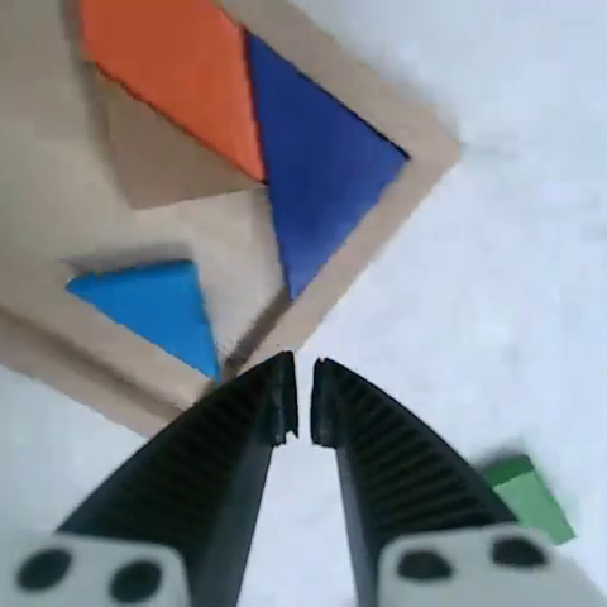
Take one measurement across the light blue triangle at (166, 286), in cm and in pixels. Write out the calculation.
Actual span ≈ 2.5 cm
Opposite edges: (138, 335), (182, 260)
Apparent span = sqrt((182 - 138)^2 + (335 - 260)^2) = 87 px
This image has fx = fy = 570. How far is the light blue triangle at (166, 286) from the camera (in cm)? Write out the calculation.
Depth = focal length * actual span / apparent span = 570 * 2.5 / 87 = 16.4 cm
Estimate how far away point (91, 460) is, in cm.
18.1
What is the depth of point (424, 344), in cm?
16.6
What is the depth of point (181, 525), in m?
0.08
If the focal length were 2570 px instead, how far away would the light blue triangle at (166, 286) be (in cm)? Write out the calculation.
Depth = focal length * actual span / apparent span = 2570 * 2.5 / 87 = 73.9 cm
